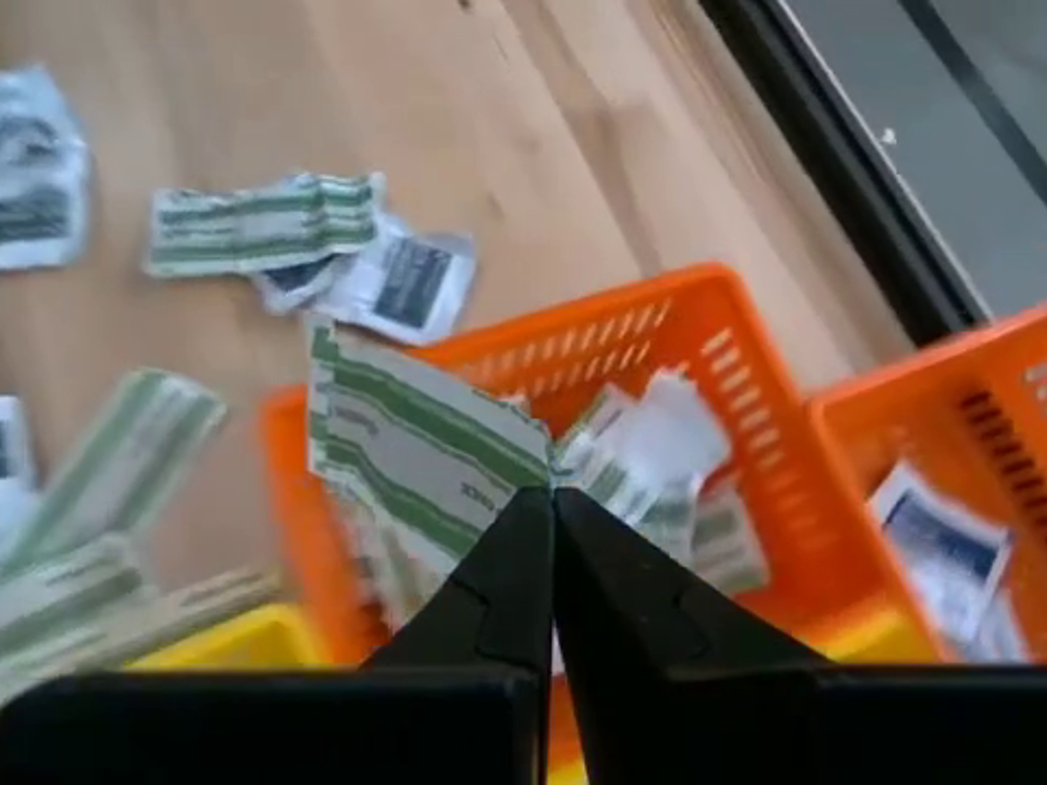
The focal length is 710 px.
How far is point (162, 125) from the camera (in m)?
0.287
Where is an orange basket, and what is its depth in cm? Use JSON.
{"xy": [1008, 411], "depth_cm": 26.1}
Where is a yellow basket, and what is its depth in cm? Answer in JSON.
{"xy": [262, 642], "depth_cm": 17.5}
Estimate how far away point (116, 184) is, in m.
0.274
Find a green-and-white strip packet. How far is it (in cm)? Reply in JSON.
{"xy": [116, 480], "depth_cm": 23.1}
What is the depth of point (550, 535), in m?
0.088
